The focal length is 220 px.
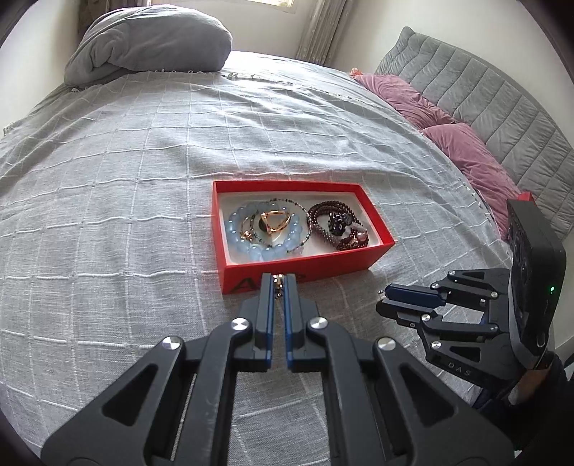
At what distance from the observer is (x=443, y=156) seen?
0.662 m

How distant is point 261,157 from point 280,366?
0.935 ft

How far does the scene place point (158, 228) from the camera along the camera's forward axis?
0.705 feet

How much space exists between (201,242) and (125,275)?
0.088 m

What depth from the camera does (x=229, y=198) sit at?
0.211 metres

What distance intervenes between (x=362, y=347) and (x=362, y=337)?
16.0 centimetres

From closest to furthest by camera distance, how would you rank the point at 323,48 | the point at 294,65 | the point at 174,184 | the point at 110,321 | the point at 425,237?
the point at 110,321
the point at 174,184
the point at 425,237
the point at 294,65
the point at 323,48

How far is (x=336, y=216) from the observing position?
0.222m

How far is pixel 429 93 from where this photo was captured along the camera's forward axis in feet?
3.179

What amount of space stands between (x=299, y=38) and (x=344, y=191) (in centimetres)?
245.1

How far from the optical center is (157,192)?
246mm

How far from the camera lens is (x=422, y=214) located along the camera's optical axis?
14.34 inches

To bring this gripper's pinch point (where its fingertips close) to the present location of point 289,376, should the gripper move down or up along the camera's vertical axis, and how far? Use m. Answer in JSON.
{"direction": "down", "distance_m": 0.098}

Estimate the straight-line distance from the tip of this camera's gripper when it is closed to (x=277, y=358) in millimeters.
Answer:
91

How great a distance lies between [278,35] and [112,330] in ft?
8.458

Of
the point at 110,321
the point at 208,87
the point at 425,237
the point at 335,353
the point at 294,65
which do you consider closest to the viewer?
the point at 335,353

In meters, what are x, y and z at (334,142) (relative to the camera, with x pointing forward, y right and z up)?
(0.432, 0.119, 0.176)

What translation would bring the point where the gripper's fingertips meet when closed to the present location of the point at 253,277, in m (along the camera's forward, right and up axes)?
(0.046, -0.019, -0.007)

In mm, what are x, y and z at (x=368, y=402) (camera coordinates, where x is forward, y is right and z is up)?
(41, 24, -47)

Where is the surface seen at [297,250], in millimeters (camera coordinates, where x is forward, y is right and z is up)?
(196, 17, -22)

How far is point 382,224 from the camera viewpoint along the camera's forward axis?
231 millimetres

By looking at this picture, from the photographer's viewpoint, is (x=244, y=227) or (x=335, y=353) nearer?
(x=335, y=353)

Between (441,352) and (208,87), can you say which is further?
(208,87)

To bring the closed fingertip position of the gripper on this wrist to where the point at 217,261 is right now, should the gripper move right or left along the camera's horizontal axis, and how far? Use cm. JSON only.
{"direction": "left", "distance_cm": 5.3}

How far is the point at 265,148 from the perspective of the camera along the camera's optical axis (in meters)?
0.359

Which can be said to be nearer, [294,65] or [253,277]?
[253,277]

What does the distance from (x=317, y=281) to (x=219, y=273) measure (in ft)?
0.334
